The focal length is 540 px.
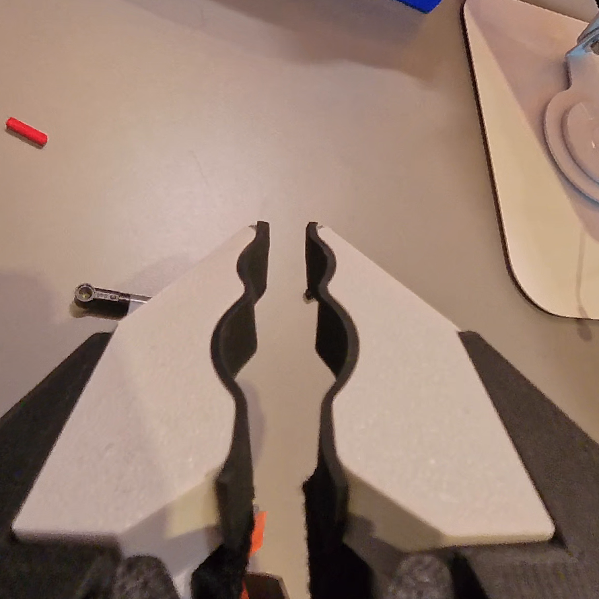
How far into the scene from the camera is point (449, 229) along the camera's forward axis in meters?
0.287

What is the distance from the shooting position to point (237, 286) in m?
0.105

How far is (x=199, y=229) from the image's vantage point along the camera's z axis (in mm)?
234

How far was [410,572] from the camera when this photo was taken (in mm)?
61

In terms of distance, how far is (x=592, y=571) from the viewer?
0.062 m

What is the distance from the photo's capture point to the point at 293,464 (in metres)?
0.218

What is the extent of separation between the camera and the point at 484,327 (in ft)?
0.902

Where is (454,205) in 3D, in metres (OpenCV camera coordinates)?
(0.083, -0.052, 0.293)

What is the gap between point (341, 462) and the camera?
0.073m

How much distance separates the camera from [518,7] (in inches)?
14.42
